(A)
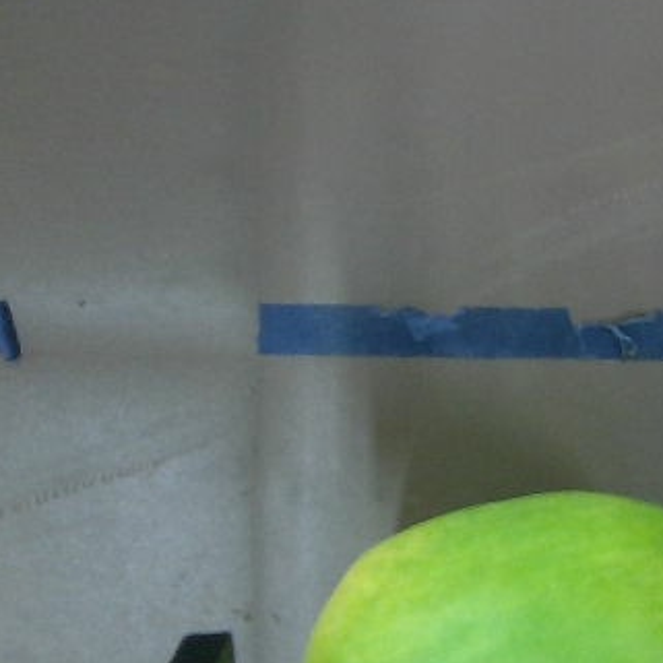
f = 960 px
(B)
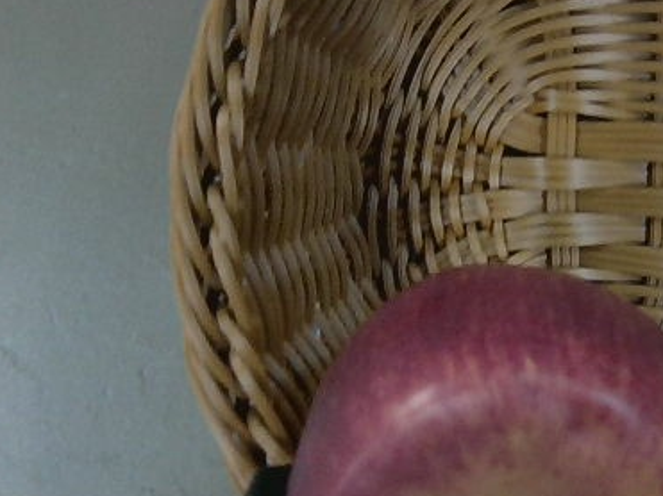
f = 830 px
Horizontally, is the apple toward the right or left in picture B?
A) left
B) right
B
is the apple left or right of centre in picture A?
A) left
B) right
B
